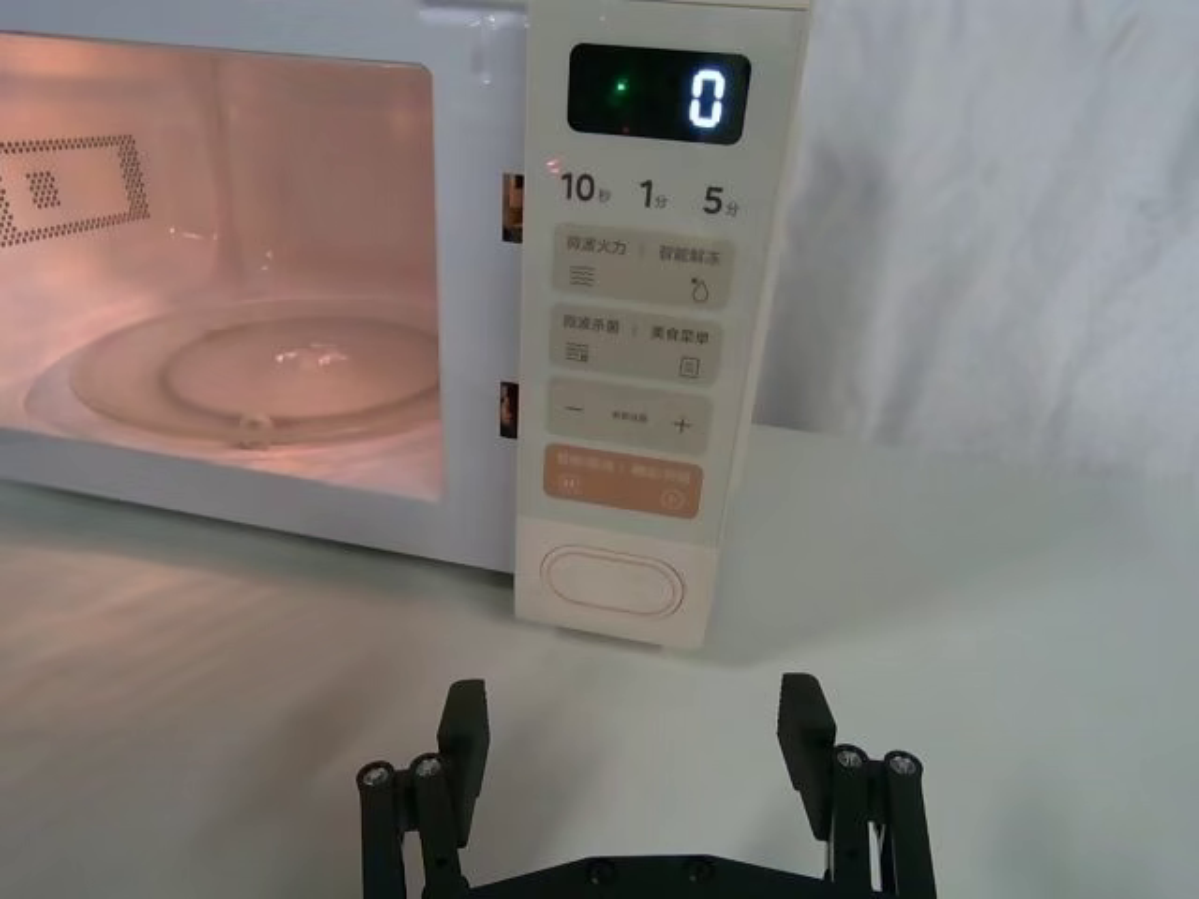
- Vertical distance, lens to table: 0.23 m
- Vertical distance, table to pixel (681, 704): 0.00 m
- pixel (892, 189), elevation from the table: 0.16 m
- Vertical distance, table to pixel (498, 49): 0.23 m
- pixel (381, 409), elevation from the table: 0.05 m
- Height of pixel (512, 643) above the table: 0.00 m
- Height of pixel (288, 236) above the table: 0.08 m
